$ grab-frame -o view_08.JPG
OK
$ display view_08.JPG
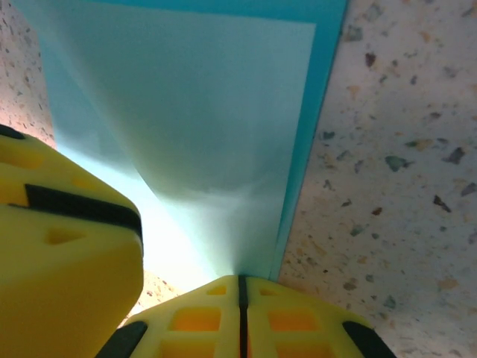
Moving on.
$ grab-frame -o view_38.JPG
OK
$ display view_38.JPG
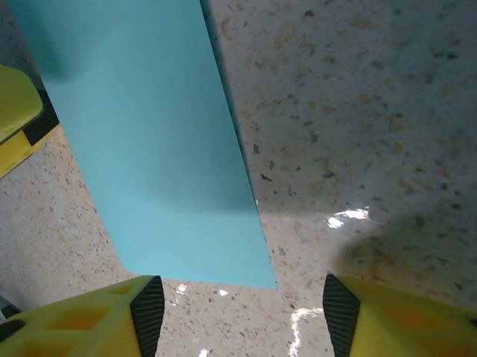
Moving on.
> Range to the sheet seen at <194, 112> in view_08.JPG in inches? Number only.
3.1
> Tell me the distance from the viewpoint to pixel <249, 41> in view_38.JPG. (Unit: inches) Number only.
3.2
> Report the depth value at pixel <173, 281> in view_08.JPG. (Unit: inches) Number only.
4.3
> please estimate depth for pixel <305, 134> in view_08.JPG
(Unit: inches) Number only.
2.6
